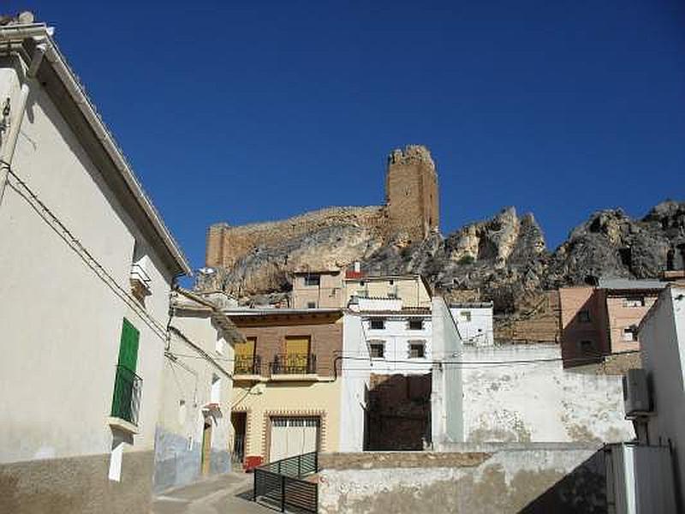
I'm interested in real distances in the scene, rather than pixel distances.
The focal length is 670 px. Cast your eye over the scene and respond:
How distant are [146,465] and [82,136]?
6.82 meters

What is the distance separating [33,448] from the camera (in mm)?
8195

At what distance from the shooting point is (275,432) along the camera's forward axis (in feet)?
81.2

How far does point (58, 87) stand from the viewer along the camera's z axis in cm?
833

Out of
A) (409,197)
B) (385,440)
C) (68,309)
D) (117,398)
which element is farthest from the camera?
(409,197)

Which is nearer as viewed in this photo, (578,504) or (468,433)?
(578,504)

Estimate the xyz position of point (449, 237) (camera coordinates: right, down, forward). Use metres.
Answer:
(10.16, -1.82, 63.00)

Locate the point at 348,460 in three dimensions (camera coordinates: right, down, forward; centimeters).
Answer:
(16, 500, 1639)

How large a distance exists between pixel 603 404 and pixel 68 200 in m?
20.6

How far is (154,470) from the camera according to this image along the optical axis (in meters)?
14.9

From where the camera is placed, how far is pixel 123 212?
1126 centimetres

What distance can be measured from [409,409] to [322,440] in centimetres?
911

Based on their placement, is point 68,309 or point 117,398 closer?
point 68,309

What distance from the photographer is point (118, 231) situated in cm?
1104

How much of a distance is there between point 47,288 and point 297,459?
11068 millimetres

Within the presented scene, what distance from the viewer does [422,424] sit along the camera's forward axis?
31.2 metres

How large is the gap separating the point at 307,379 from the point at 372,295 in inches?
829

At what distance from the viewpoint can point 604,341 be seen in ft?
125

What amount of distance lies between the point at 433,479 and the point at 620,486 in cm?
628

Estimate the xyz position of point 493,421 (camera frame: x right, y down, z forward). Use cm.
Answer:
(549, 596, 2423)

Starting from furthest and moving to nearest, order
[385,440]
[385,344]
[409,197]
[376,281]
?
1. [409,197]
2. [376,281]
3. [385,344]
4. [385,440]

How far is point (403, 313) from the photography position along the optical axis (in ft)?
124

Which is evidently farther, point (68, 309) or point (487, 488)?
point (487, 488)
